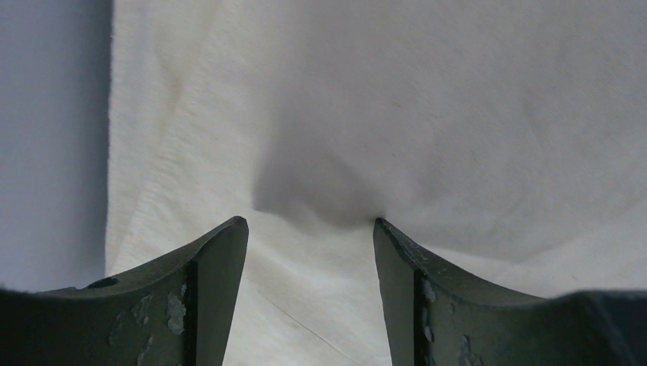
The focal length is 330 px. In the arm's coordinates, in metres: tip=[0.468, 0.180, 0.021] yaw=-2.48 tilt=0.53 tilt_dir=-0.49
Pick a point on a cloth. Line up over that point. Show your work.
Cloth: pixel (441, 114)
Spot straight below the gripper: (313, 215)
Offset right in the image ≈ 0.051 m
Offset up in the image ≈ 0.050 m
Image right, in the arm's axes = (cos(yaw), sin(yaw)) = (cos(-2.48), sin(-2.48)) = (-0.789, -0.614)
Image up, in the arm's axes = (-sin(yaw), cos(yaw)) = (0.614, -0.789)
Move = offset right × image right + offset up × image up = 0.051 × (-0.789, -0.614) + 0.050 × (0.614, -0.789) = (-0.010, -0.071) m
New position = tip + move = (0.468, 0.180) + (-0.010, -0.071) = (0.458, 0.109) m
Distance to move = √((-0.010)² + (-0.071)²) = 0.072 m
Lined up to begin with (within 0.02 m)? 0.072 ≥ 0.02, so no
